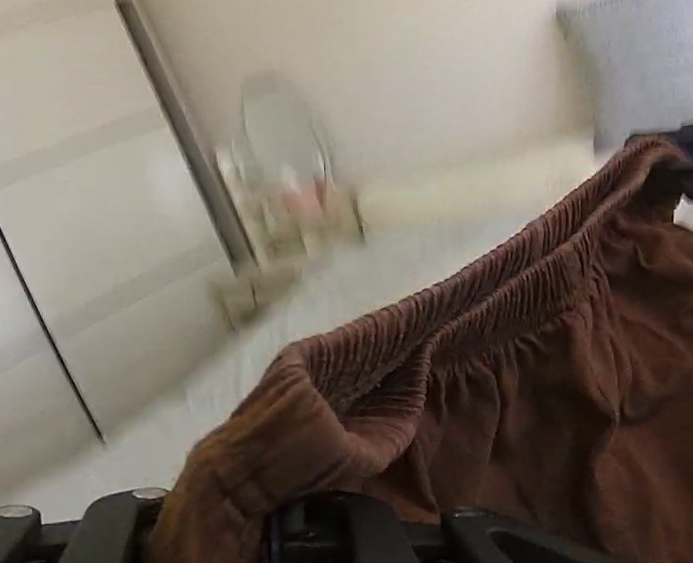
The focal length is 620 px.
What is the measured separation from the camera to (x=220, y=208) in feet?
8.499

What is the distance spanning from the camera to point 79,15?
2235mm

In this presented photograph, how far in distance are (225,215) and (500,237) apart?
1577mm

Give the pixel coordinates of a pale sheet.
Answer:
[300, 319]

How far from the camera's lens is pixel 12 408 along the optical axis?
1962 millimetres

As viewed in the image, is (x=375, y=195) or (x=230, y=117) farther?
(x=230, y=117)

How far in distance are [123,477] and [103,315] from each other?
126.9 centimetres

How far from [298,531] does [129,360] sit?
7.715ft

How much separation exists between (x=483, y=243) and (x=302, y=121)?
1.132 metres

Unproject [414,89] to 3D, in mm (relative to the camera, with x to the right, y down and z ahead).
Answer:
(221, -585, 1821)

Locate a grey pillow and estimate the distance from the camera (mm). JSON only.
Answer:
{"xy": [648, 45], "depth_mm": 1183}

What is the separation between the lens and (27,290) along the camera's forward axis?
2.041 m

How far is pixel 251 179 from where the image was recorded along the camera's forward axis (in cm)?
248.1

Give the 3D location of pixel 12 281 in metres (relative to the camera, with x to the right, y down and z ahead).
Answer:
(-1.203, -0.011, 2.005)

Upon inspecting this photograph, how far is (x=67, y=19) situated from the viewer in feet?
7.201

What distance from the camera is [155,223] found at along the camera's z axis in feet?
7.865

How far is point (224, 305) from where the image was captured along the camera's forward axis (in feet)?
8.166

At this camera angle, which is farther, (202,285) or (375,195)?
(202,285)

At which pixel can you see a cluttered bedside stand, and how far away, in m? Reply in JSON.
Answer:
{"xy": [284, 186], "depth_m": 2.283}

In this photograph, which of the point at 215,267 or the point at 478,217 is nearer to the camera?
the point at 478,217
